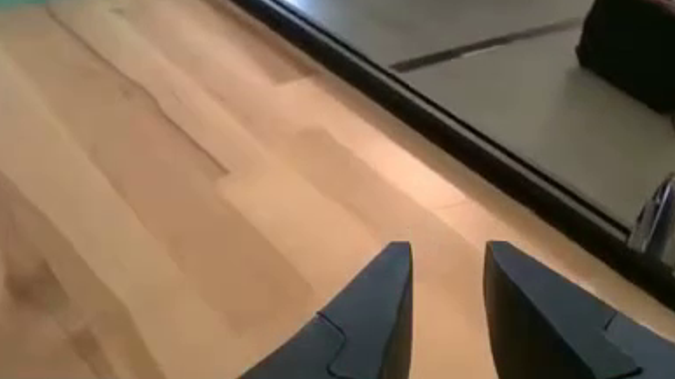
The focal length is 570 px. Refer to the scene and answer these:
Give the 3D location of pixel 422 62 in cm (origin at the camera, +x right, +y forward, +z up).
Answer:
(33.4, 219.6, 49.9)

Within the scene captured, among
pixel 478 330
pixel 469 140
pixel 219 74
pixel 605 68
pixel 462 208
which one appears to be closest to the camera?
pixel 478 330

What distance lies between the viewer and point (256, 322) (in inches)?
9.74

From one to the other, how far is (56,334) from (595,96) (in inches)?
89.58

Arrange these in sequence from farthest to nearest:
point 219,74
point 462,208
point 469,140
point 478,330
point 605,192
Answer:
1. point 605,192
2. point 219,74
3. point 469,140
4. point 462,208
5. point 478,330

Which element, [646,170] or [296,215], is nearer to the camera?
[296,215]

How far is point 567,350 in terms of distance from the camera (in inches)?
2.63

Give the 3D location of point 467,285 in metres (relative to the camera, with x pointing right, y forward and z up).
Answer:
(0.063, 0.272, -0.046)

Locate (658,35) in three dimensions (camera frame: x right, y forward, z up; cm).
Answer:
(126.3, 209.1, 60.6)

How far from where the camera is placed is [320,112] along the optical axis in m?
0.369

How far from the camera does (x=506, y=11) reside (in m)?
2.697

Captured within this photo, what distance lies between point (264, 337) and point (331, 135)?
14.7 cm

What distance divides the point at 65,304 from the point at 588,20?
2525 mm

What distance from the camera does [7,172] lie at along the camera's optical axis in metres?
0.300

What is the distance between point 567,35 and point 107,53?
101.55 inches

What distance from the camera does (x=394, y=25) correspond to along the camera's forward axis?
2.425 meters

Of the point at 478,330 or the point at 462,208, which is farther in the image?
the point at 462,208

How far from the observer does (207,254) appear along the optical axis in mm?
272

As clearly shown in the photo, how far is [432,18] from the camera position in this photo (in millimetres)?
2522

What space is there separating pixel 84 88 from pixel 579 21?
111.49 inches

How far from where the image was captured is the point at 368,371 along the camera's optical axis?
0.200 ft

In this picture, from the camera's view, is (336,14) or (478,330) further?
(336,14)

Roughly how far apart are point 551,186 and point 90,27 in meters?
0.331
